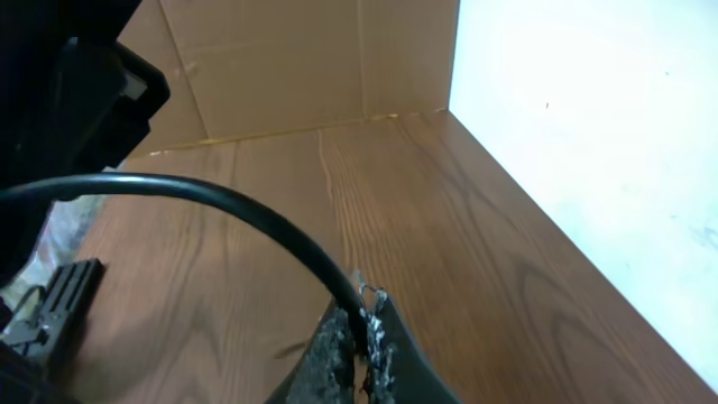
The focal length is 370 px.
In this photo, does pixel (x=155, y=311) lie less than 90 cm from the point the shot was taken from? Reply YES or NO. YES
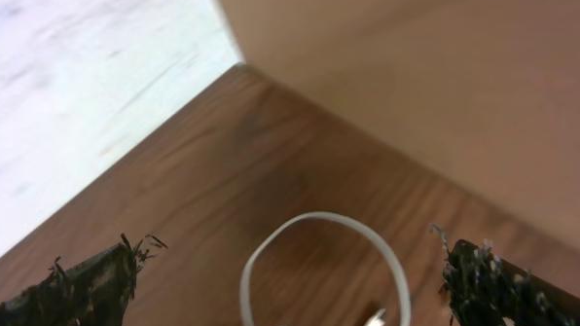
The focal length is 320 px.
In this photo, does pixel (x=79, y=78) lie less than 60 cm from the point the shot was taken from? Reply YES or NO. YES
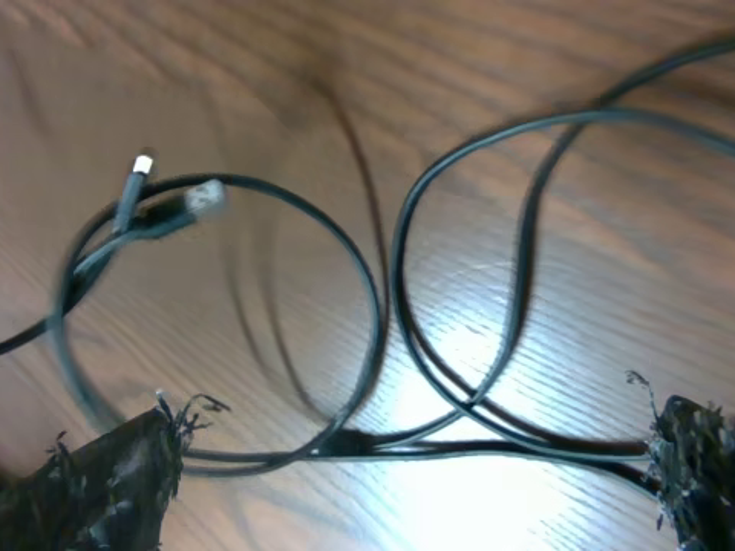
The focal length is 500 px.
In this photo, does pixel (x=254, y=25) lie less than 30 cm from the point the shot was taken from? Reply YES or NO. YES
